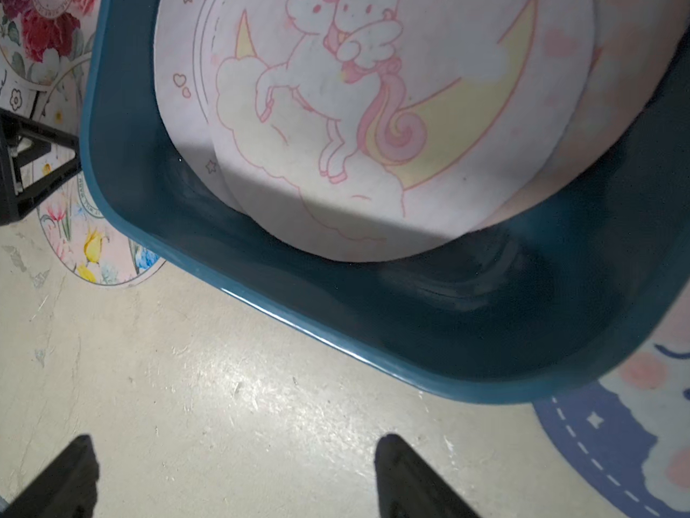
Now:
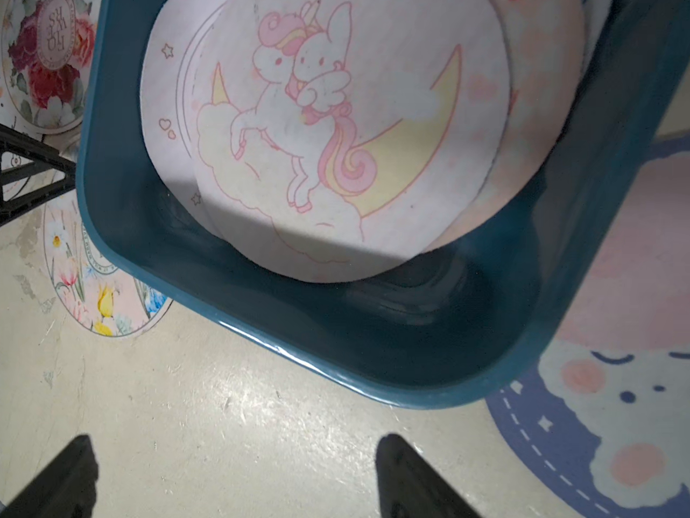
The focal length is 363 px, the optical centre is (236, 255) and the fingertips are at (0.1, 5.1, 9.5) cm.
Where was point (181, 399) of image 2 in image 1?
[186, 382]
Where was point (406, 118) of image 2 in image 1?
[465, 77]
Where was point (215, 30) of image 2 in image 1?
out of view
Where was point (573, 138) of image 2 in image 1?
[667, 103]
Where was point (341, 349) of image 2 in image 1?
[373, 333]
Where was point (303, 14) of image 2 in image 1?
out of view
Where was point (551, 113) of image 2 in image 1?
[642, 73]
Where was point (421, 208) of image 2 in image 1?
[475, 181]
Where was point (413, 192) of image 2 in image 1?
[467, 162]
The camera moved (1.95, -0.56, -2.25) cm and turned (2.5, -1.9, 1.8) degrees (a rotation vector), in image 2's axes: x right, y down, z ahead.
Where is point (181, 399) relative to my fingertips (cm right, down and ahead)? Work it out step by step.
Same point in image 1: (186, 382)
Lens distortion: small
Without the rotation = (186, 382) rotated by (-2.5, 1.9, -1.8) degrees = (202, 401)
Parallax in x = 202 - 181 = 21 px
Pixels from centre = 202 - 236 = -34 px
Depth = (focal length * move right - pixels from centre * move ahead) / parallax = (363 * 1.95 - (-34) * (-2.25)) / 21 = (707.85 - 76.5) / 21 = 631.35 / 21 = 30.1 cm
Right of the camera: about -4.6 cm
Down from the camera: about 11.2 cm
From the fingertips = (right, down, depth) - fingertips = (-4.6, 11.2, 30.1) - (0.1, 5.1, 9.5) = (-4.7, 6.1, 20.6) cm
Between the fingers? no
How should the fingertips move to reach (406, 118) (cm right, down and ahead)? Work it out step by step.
Same point in image 1: (465, 77)
Lens distortion: small
Without the rotation = (465, 77) rotated by (-2.5, 1.9, -1.8) degrees = (472, 85)
Parallax in x = 472 - 406 = 66 px
Pixels from centre = 472 - 236 = 236 px
Depth = (focal length * move right - pixels from centre * move ahead) / parallax = (363 * 1.95 - 236 * (-2.25)) / 66 = (707.85 - (-531)) / 66 = 1238.85 / 66 = 18.8 cm
Right of the camera: about 8.8 cm
Down from the camera: about -6.6 cm
From the fingertips = (right, down, depth) - fingertips = (8.8, -6.6, 18.8) - (0.1, 5.1, 9.5) = (8.7, -11.7, 9.3) cm
Between the fingers? no
